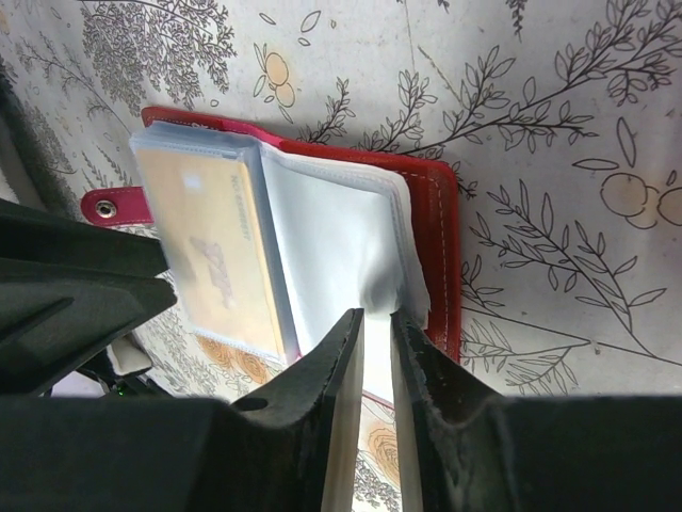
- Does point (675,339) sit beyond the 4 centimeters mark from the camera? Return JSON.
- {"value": true}
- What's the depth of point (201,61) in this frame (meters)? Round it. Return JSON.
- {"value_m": 0.17}
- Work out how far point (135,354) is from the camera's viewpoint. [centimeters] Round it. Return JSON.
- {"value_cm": 41}
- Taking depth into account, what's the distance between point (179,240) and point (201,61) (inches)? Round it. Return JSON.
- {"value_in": 3}
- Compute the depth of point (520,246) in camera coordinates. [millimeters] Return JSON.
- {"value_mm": 112}
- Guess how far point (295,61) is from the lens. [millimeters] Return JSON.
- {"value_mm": 137}
